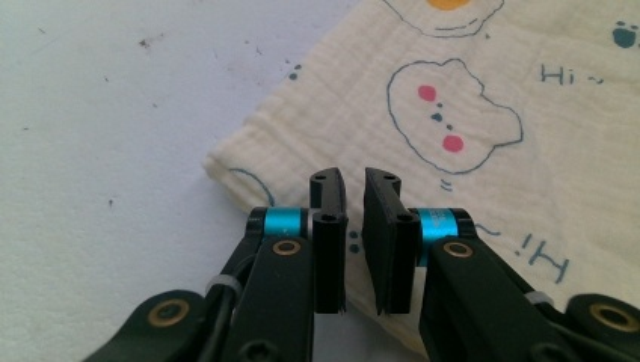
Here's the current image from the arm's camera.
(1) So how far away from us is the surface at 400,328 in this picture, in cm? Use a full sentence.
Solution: The distance between the lens and the surface at 400,328 is 8.5 centimeters.
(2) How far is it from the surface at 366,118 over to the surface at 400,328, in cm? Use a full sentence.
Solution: The 3D distance between the surface at 366,118 and the surface at 400,328 comes to 7.2 centimeters.
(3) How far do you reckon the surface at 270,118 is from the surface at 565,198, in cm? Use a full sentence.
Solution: The segment joining the surface at 270,118 and the surface at 565,198 has a length of 11.3 centimeters.
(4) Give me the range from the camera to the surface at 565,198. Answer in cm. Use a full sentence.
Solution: The z-distance from the camera to the surface at 565,198 is 12.2 centimeters.
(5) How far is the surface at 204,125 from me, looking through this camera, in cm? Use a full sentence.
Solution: In this image, the depth of the surface at 204,125 is roughly 14.1 centimeters.
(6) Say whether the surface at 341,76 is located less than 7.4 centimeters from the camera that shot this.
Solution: Nope.
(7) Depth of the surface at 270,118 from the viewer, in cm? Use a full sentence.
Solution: The estimated depth of the surface at 270,118 from the camera is 11.1 centimeters.
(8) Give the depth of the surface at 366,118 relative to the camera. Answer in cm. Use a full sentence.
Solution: The camera is separated from the surface at 366,118 by 12.2 centimeters.
